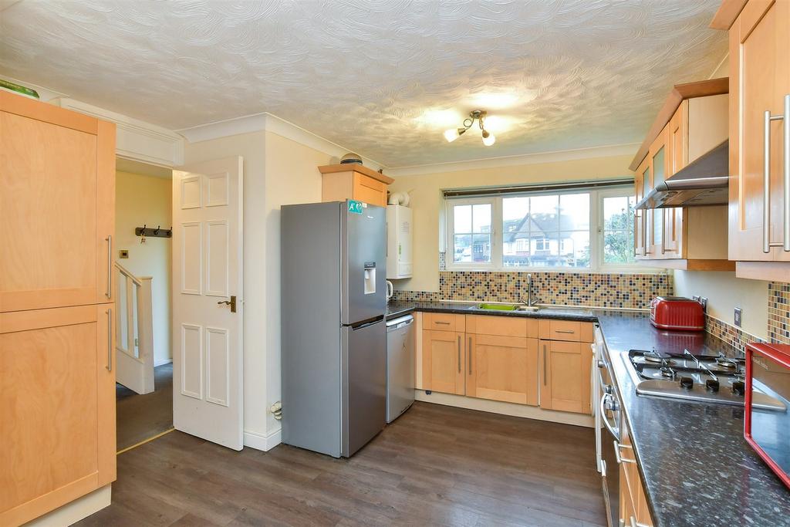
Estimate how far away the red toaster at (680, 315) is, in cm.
265.8
